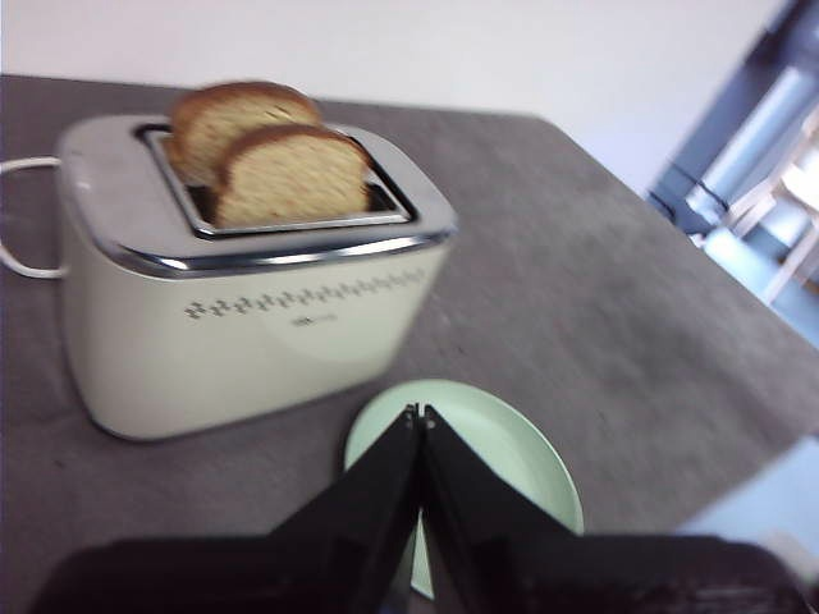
Q: Exercise: find the lateral displacement from the fingertips to the bread located at (292, 179).
A: 7.9 cm to the left
Q: How far is the bread located at (292, 179) displaced vertically from the end effector's aim, in the end effector frame?
A: 2.0 cm up
